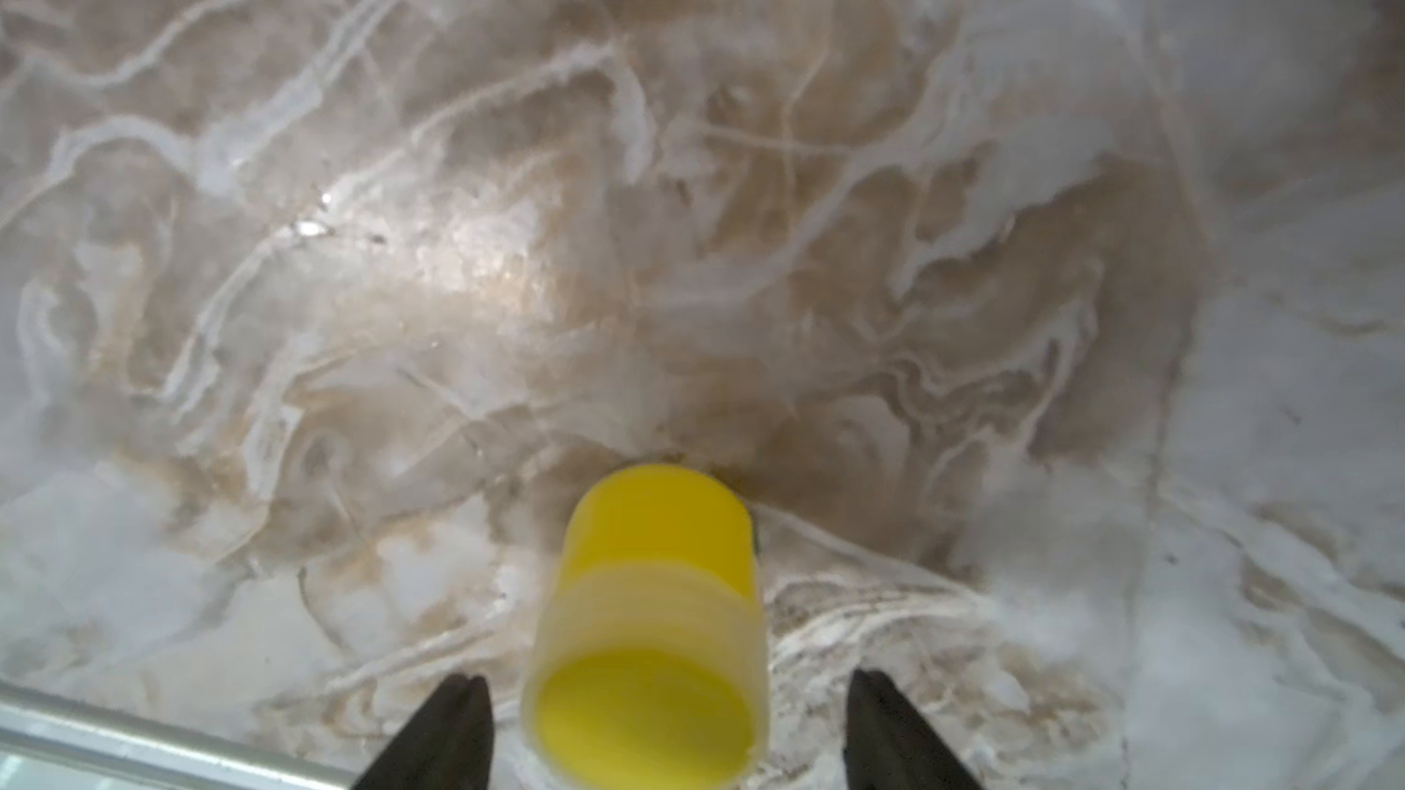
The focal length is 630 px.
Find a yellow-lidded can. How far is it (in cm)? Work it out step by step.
Position in the image: (647, 679)
Edges: (537, 634), (765, 634)
Span in the image = 765 - 537 = 228 px
True span ≈ 3.1 cm
Distance from the camera = focal length × true span / span in the image = 630 × 3.1 / 228 = 8.6 cm
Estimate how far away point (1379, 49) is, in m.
0.074
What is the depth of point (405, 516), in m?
0.115
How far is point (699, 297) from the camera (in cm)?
9.3
